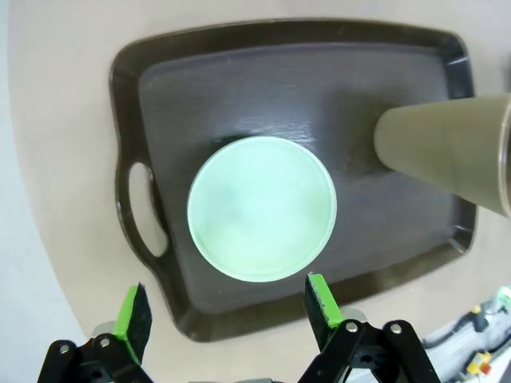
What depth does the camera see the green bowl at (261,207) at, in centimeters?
26.2 cm

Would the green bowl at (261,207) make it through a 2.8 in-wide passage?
no

